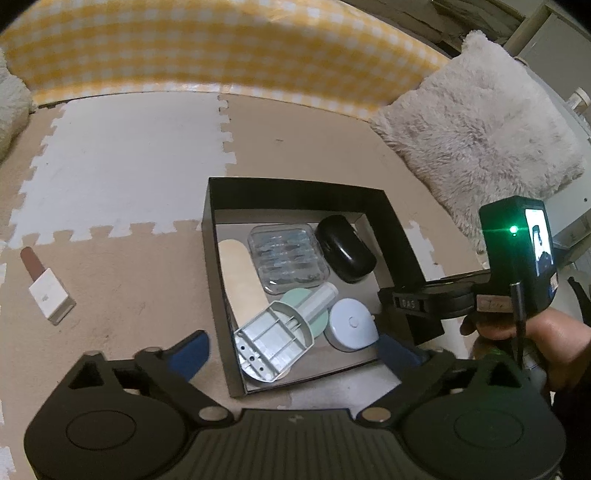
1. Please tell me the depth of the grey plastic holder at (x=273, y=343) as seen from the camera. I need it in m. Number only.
0.214
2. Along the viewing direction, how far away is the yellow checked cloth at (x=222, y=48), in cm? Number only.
31.4
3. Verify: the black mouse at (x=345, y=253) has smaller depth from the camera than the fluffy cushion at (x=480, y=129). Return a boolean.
True
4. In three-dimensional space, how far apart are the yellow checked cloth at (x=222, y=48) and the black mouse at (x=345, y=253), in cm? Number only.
36.6
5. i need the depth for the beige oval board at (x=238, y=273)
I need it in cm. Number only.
24.7
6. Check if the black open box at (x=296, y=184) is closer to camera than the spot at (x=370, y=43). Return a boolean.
True
